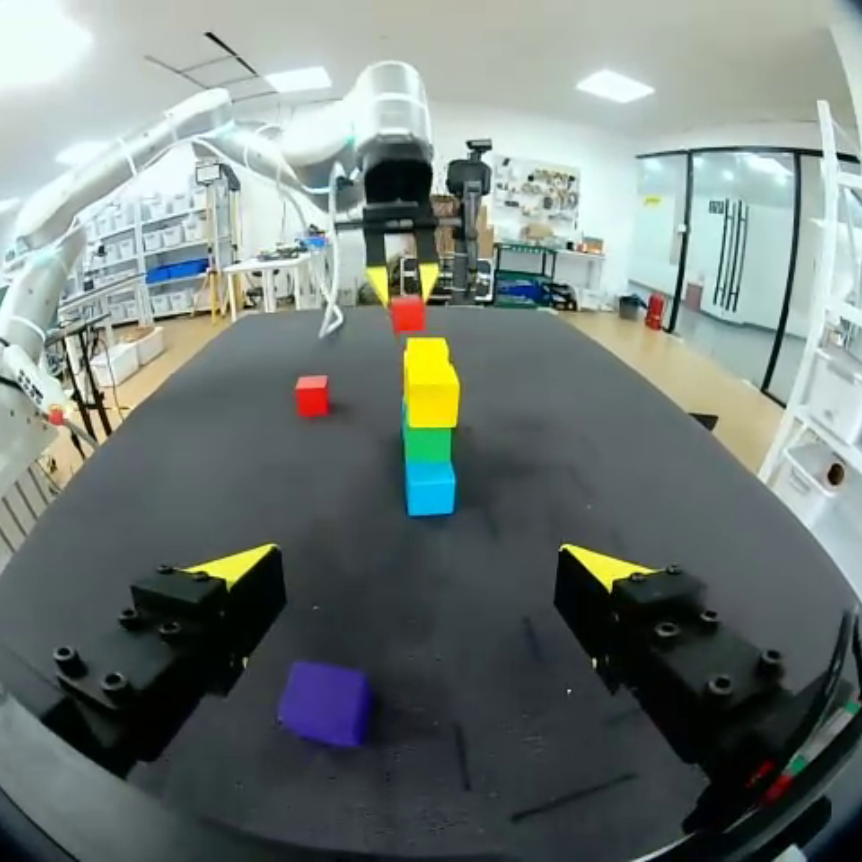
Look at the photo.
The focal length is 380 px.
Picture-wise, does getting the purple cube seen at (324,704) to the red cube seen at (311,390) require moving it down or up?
up
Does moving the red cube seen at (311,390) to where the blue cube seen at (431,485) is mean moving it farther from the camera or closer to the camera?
closer
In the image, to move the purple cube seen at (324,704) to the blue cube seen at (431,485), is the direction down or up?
up
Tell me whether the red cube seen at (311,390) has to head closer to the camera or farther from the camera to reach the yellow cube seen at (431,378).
closer
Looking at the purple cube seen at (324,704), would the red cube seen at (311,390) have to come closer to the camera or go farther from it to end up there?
closer
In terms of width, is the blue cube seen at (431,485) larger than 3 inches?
no
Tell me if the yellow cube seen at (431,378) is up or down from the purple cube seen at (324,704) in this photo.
up
